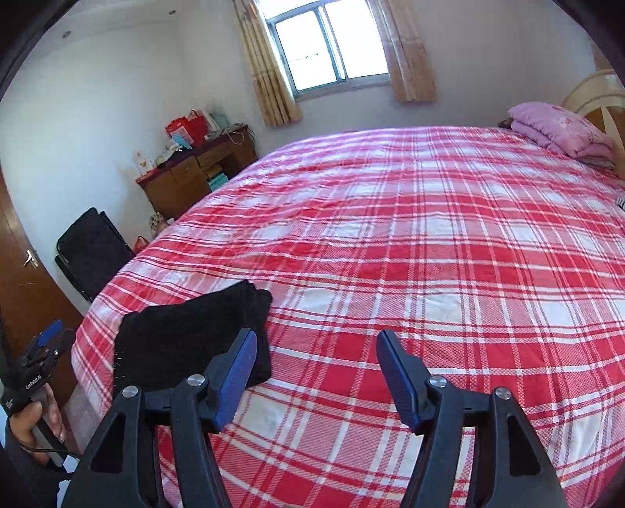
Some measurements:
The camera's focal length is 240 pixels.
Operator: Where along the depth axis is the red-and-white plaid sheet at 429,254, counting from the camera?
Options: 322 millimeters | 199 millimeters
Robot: 322 millimeters
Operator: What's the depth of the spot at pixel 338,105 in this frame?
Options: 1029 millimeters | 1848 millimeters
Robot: 1848 millimeters
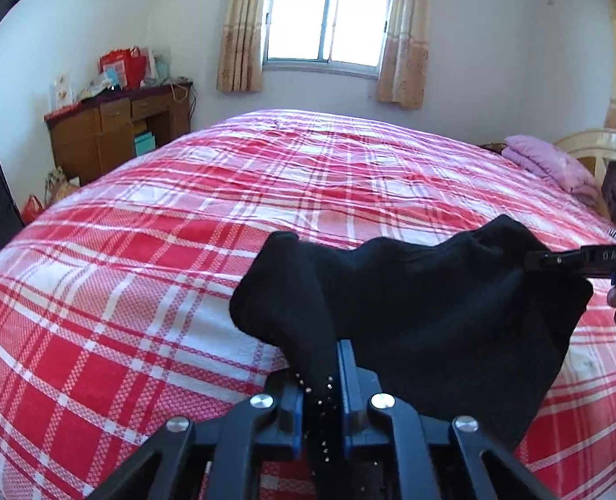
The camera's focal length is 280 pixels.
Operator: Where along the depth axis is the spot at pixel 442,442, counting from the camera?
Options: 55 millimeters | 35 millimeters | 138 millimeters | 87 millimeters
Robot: 55 millimeters
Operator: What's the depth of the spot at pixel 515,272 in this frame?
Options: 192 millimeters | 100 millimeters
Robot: 192 millimeters
